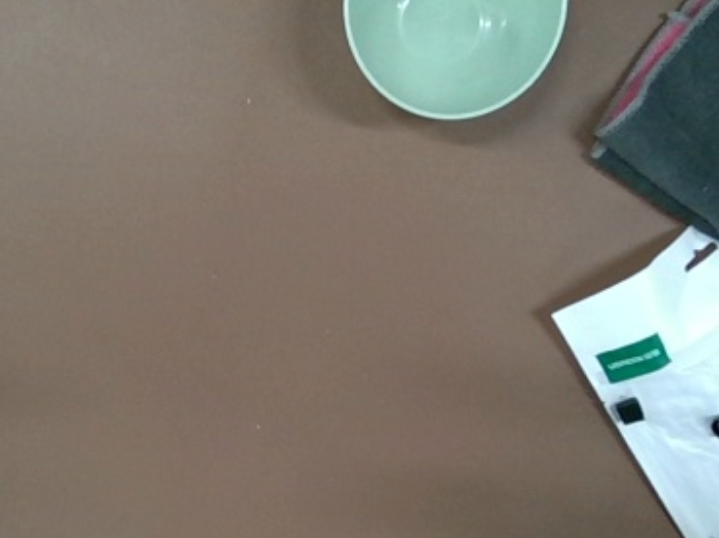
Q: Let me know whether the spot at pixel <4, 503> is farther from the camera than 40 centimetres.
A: Yes.
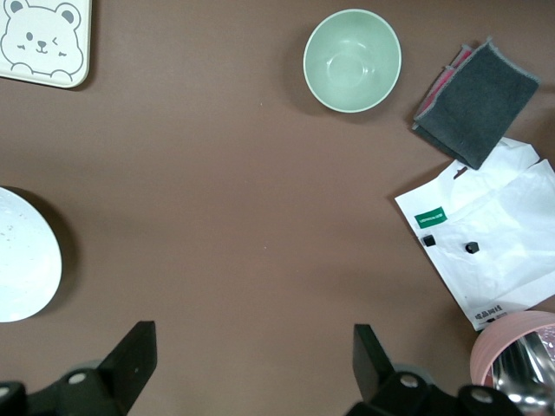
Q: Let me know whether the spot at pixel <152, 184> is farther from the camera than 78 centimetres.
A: No.
